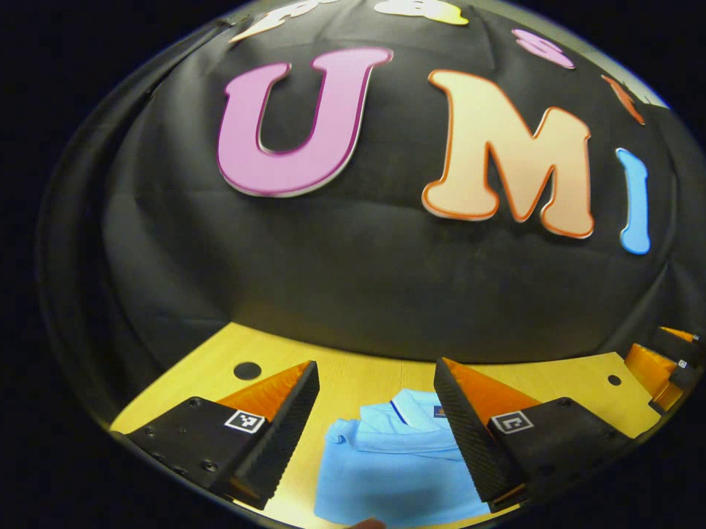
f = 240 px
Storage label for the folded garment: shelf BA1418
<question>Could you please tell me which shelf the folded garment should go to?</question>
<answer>The folded garment should go to shelf BA1418.</answer>
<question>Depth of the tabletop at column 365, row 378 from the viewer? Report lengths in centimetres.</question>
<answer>36.5</answer>
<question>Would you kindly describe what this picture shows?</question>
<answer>A wide-angle view shows black and orange gripper jaws over a folded light blue shirt on a yellowish wooden table, with colourful letters on a black backdrop behind it.</answer>
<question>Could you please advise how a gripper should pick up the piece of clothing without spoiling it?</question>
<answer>Please grip it gently through its folded layers and lift it slowly while keeping it level, so it stays neat.</answer>
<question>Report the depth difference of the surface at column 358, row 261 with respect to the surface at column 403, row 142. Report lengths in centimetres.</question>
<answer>7.8</answer>
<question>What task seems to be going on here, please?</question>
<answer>The gripper seems to be folding or handling a light blue shirt on a table.</answer>
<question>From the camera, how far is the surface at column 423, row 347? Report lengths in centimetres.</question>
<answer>39.1</answer>
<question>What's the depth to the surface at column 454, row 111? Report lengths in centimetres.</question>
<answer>24.0</answer>
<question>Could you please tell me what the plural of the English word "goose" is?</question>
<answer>The plural of "goose" is "geese".</answer>
